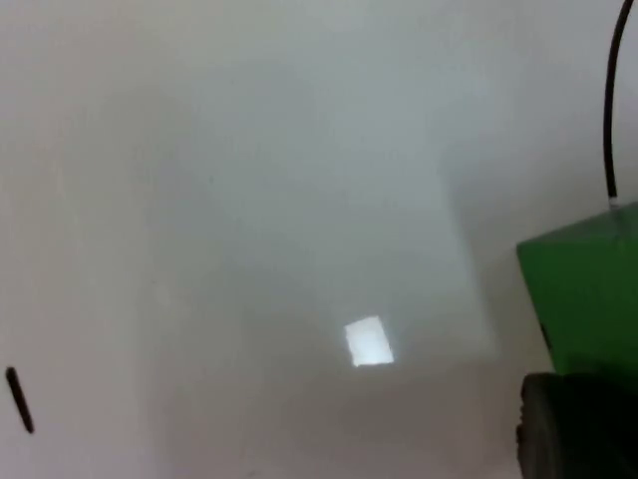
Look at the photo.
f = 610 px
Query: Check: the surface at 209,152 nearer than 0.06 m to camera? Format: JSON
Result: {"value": false}
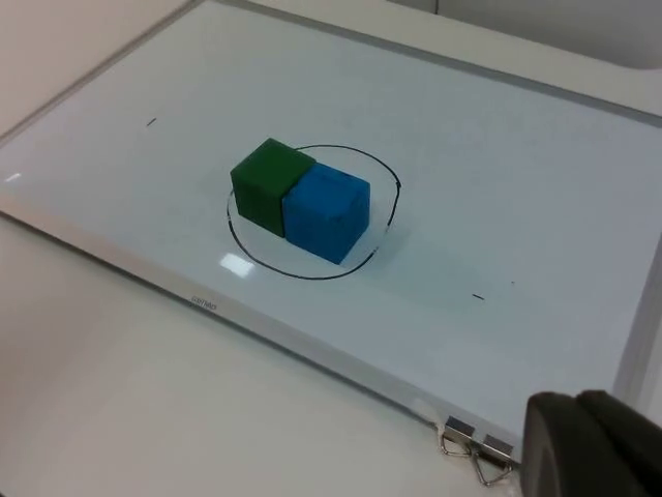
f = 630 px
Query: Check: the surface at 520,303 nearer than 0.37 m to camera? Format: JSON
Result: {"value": false}
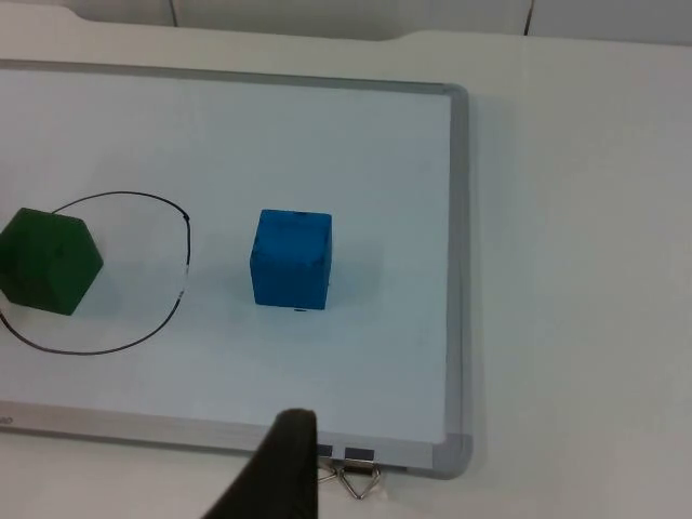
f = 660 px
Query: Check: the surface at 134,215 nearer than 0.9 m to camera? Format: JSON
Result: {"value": true}
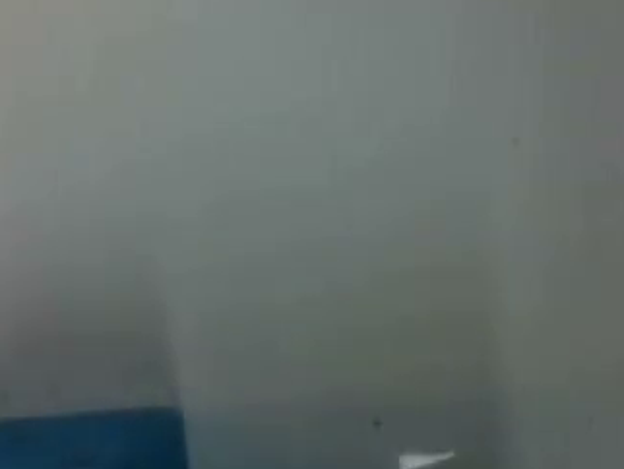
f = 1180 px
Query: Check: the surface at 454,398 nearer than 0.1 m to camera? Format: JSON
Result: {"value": false}
